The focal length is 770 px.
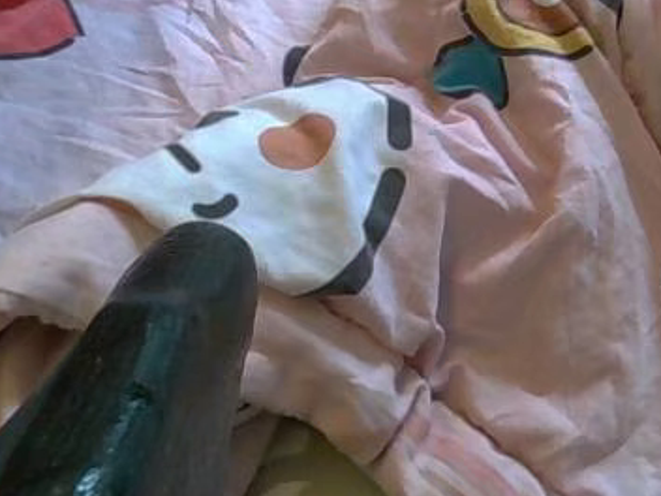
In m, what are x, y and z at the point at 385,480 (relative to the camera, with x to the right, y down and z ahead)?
(0.023, 0.094, 0.307)

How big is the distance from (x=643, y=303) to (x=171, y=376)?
28.0 centimetres

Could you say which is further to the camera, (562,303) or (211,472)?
(562,303)

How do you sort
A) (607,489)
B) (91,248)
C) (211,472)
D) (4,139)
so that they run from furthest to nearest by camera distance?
(4,139), (607,489), (91,248), (211,472)

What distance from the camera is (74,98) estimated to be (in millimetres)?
414

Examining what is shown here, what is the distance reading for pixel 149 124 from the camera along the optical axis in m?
0.404

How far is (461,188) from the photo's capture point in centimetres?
30.9

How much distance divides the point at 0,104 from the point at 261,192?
0.202 m

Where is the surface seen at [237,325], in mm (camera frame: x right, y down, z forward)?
(-12, 10, 98)

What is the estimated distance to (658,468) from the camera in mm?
295

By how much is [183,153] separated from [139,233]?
0.036 metres

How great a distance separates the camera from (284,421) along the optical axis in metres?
0.326

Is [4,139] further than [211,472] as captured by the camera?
Yes

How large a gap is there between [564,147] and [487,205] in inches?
1.69

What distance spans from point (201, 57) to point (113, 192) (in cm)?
18.8

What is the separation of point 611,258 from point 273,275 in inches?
5.59

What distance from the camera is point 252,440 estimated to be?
310mm

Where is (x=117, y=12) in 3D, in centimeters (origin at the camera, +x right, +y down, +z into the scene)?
(-12.2, -13.6, 44.5)

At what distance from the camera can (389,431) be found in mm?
301

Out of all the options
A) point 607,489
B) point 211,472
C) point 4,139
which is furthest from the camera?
point 4,139

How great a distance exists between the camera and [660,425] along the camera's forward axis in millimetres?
300

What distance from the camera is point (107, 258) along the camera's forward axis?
257mm
